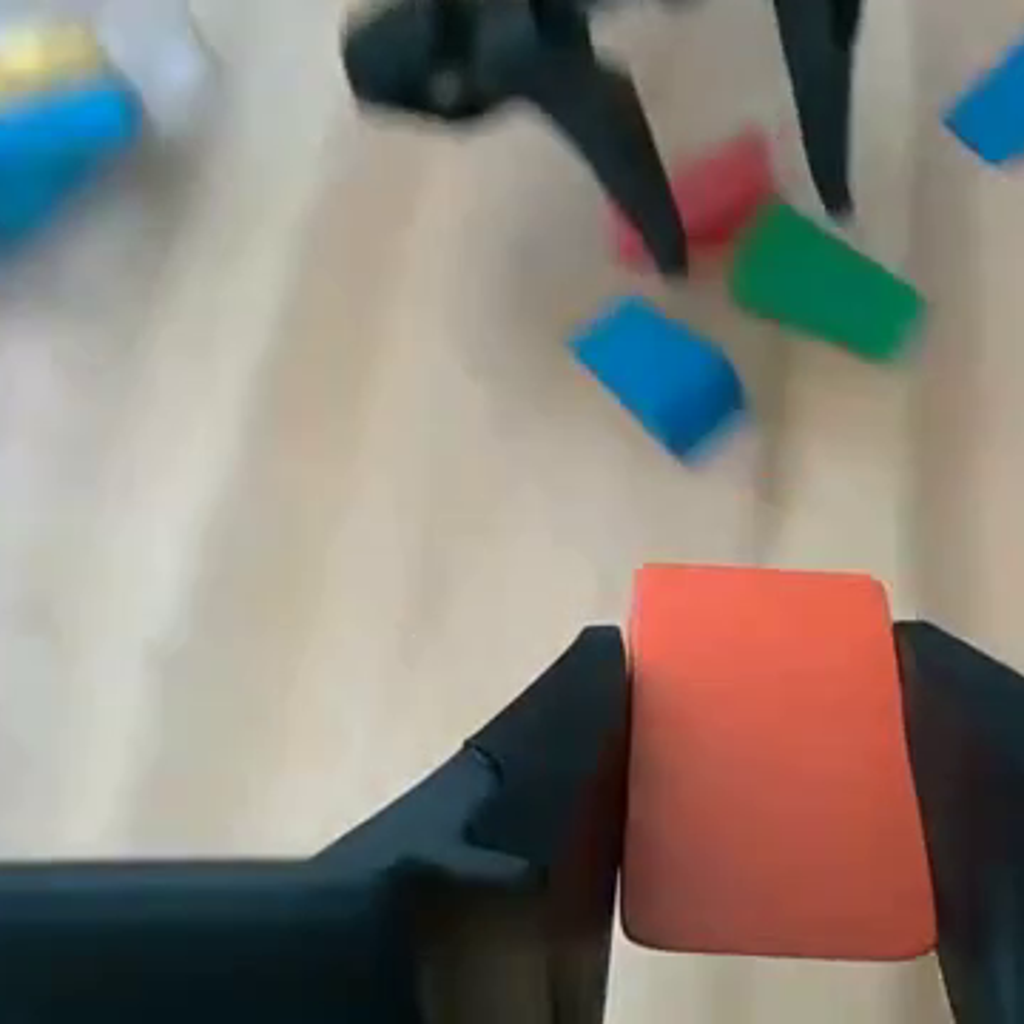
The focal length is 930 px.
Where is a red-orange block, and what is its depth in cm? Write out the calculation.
Position in the image: (772, 834)
Edge pixels: (779, 573), (779, 954)
Span in pixels = 954 - 573 = 381 px
True span ≈ 3.7 cm
Depth = focal length × true span / span in pixels = 930 × 3.7 / 381 = 9.0 cm
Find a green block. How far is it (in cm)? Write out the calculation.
Position in the image: (809, 283)
Edge pixels: (742, 242), (902, 341)
Span in pixels = √((902 - 742)² + (341 - 242)²) = 188 px
True span ≈ 6.3 cm
Depth = focal length × true span / span in pixels = 930 × 6.3 / 188 = 31.2 cm
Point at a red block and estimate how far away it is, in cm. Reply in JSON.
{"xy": [721, 186], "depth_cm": 32.0}
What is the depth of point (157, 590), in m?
0.312
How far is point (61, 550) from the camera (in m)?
0.323
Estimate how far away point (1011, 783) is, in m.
0.069
